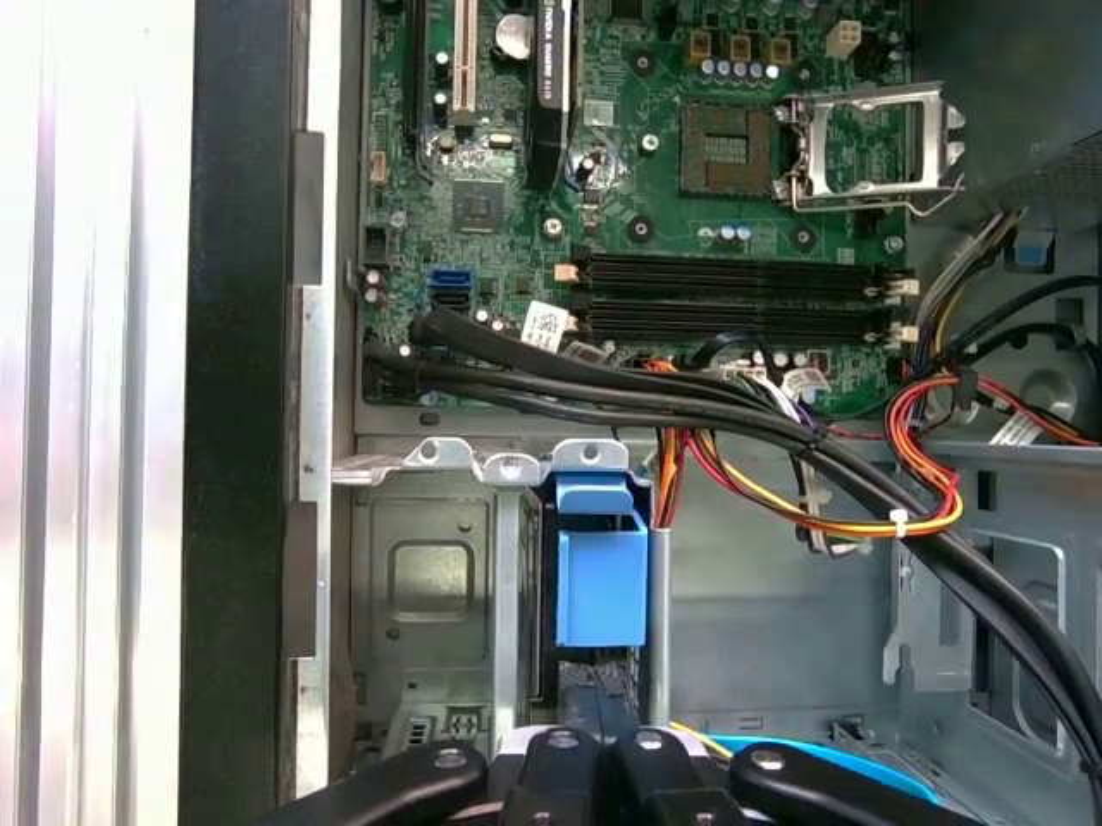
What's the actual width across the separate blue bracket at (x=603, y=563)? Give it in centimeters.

2.1 centimetres

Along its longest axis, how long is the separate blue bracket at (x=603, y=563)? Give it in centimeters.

4.0 centimetres

